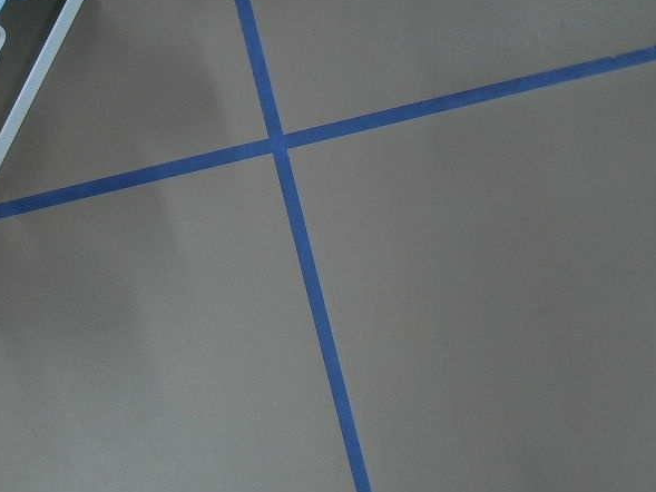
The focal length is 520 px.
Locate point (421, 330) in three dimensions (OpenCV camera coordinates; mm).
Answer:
(64, 58, 354)

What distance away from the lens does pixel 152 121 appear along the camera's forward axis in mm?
344

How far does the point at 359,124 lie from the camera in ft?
1.14

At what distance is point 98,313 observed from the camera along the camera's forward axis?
346 millimetres

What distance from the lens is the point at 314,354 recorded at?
0.35 metres

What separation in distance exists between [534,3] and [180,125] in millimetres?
251

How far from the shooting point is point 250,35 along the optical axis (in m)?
0.34

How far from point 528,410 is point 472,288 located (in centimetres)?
9.3

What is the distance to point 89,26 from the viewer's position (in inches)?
13.41

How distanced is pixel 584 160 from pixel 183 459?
0.34 m

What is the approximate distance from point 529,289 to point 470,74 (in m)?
0.15

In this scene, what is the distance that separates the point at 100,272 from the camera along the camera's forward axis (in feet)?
1.13

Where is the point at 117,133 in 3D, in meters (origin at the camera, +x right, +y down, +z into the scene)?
(-0.139, -0.075, 0.343)

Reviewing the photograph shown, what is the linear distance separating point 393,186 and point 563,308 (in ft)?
0.47

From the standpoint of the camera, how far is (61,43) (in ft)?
1.11

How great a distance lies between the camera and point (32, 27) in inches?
13.07

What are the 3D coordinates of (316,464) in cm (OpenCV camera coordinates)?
(-0.8, 15.0, 35.3)

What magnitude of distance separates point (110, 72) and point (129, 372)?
0.655 ft
